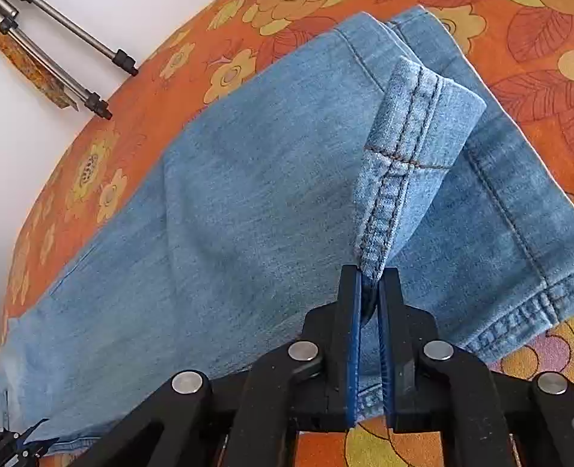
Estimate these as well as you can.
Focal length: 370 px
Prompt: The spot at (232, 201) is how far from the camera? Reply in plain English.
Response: In camera coordinates, the spot at (232, 201) has a depth of 24.3 cm.

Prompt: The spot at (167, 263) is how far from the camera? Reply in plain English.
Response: In camera coordinates, the spot at (167, 263) has a depth of 28.1 cm.

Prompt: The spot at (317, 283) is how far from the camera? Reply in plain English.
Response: In camera coordinates, the spot at (317, 283) has a depth of 18.5 cm.

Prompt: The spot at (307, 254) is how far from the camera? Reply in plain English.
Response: In camera coordinates, the spot at (307, 254) has a depth of 19.5 cm.

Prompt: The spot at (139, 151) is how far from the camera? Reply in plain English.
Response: In camera coordinates, the spot at (139, 151) has a depth of 41.0 cm.

